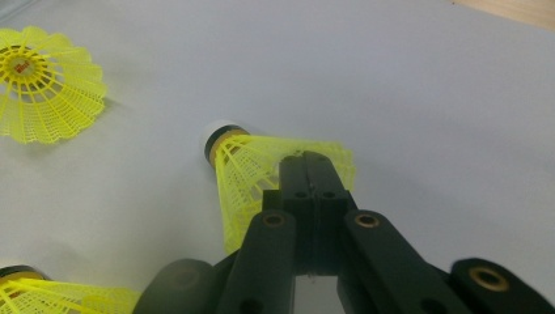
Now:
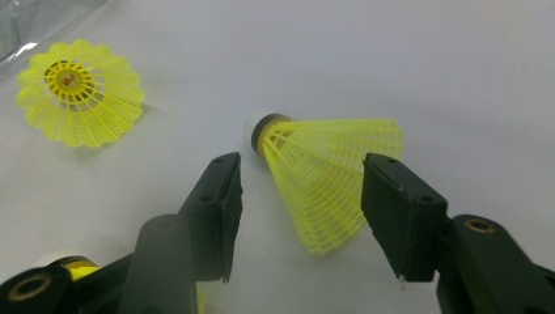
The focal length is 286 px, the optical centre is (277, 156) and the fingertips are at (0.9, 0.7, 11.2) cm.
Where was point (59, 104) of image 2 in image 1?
[9, 92]
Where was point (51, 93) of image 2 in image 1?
[2, 80]
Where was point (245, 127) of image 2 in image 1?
[202, 135]
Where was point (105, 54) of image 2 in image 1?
[62, 43]
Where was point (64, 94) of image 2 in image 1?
[16, 82]
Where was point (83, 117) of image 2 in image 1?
[37, 109]
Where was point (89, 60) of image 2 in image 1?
[45, 48]
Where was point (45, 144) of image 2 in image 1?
out of view
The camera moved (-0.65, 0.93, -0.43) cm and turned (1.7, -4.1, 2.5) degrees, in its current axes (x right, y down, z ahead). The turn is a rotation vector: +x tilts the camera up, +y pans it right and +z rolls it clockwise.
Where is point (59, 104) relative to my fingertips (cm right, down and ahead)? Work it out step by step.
In image 1: (9, 92)
Lens distortion: small
With the camera's turn undone = (9, 92) rotated by (-1.7, 4.1, -2.5) degrees = (44, 115)
Parallax in x = 44 − 59 = -15 px
Pixels from centre = 44 − 277 = -233 px
Depth = (focal length × move right − pixels from centre × move ahead) ÷ parallax = (286 × (-0.65) − (-233) × (-0.43)) ÷ (-15) = (-185.9 − 100.19) ÷ (-15) = -286.09 ÷ (-15) = 19.1 cm
Right of the camera ≈ -14.7 cm
Down from the camera ≈ -3.6 cm
From the fingertips = (right, down, depth) − fingertips = (-14.7, -3.6, 19.1) − (0.9, 0.7, 11.2) = (-15.6, -4.3, 7.9) cm
If I closed now, would that point be between the fingertips? no
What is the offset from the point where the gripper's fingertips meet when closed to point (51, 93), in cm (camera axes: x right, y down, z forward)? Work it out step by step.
In image 1: (2, 80)
Lens distortion: small, but the point shifts too little to triangulate reliably
Depth ≈ 18.8 cm
Right of the camera ≈ -15.0 cm
Down from the camera ≈ -4.2 cm
From the fingertips = (right, down, depth) − fingertips = (-15.0, -4.2, 18.8) − (0.9, 0.7, 11.2) = (-15.9, -4.9, 7.6) cm
If I closed now, would that point be between the fingertips? no
